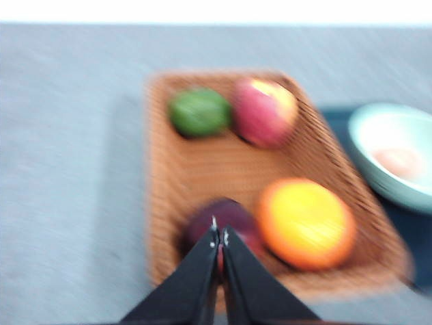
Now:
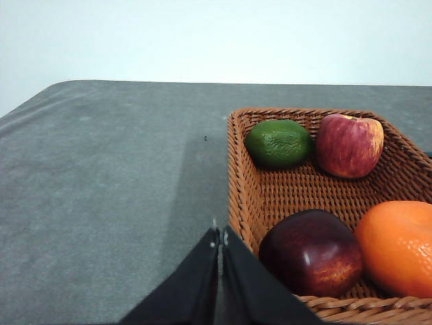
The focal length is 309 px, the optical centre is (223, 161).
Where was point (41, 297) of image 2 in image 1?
out of view
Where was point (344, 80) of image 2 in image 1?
[274, 19]
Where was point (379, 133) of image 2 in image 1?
[290, 107]
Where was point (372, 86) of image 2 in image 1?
[302, 26]
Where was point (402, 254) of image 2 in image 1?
[291, 235]
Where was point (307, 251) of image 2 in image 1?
hidden
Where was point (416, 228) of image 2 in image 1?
[304, 213]
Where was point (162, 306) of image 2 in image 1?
on the gripper
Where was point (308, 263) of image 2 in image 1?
hidden
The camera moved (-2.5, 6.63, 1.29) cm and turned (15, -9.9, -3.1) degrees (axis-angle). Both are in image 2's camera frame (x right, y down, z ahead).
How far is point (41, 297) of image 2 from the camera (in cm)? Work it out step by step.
Match in image 1: out of view, so can't triangulate
Estimated depth ≈ 24.0 cm
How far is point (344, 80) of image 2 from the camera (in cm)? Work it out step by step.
Match in image 1: (274, 19)
Lens distortion: small
Corrected for the turn = (274, 19) rotated by (-15, 9.9, 3.1) degrees = (330, 109)
Disparity in y = 109 − 80 = 29 px
Pixels from centre = 109 − 161 = -52 px
Depth = (focal length × move down − pixels from centre × move ahead) ÷ disparity = (309 × 6.63 − (-52) × 1.29) ÷ 29 = (2048.67 − (-67.08)) ÷ 29 = 2115.75 ÷ 29 = 73.0 cm
